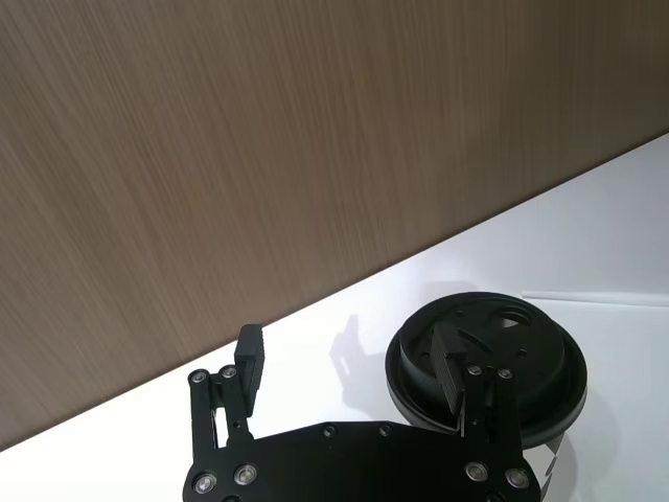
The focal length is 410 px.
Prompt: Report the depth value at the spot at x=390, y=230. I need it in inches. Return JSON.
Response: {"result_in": 17.8}

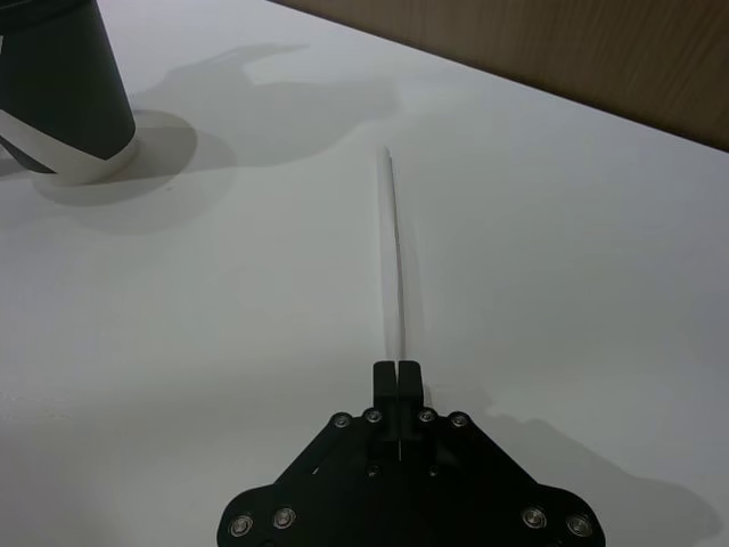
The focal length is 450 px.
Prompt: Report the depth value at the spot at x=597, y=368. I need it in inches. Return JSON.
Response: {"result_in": 7.4}

